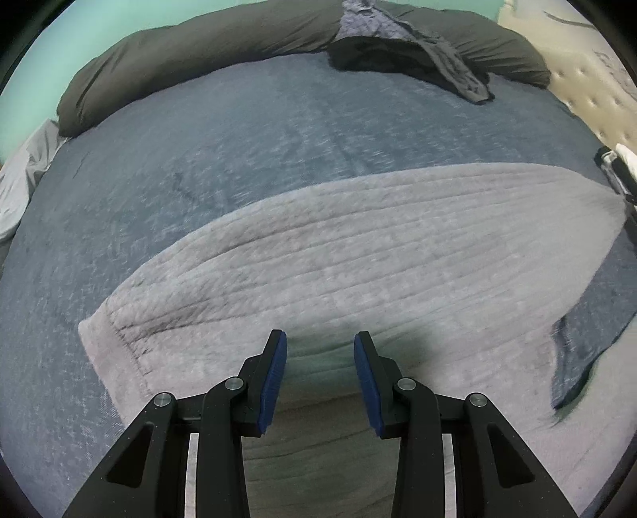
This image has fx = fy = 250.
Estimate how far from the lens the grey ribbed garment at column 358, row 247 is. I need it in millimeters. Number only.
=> 163
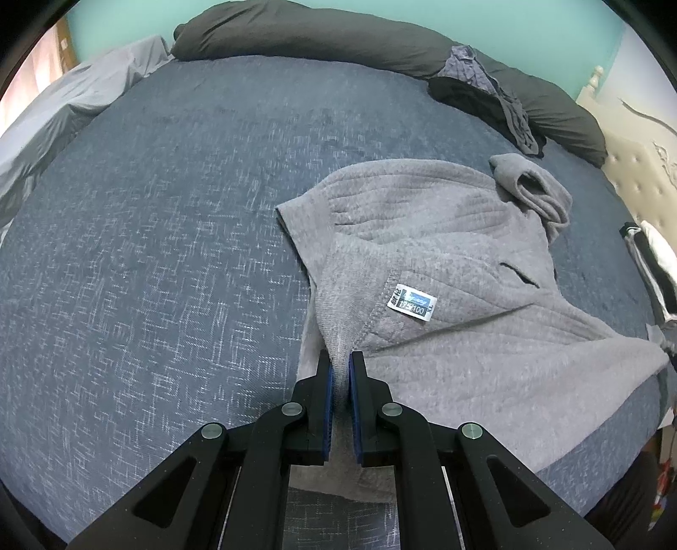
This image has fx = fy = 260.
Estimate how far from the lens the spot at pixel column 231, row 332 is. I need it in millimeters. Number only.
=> 185
